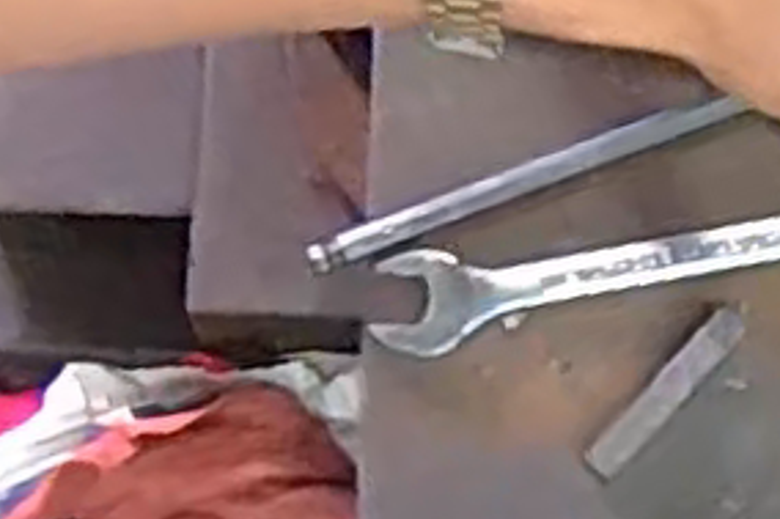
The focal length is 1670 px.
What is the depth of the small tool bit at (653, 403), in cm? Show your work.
Endpoints: (741, 313), (593, 472)
Real span ≈ 6.0 cm
Span in pixels = √((741 - 593)² + (472 - 313)²) = 217 px
Distance = focal length × real span / span in pixels = 1670 × 6.0 / 217 = 46.2 cm
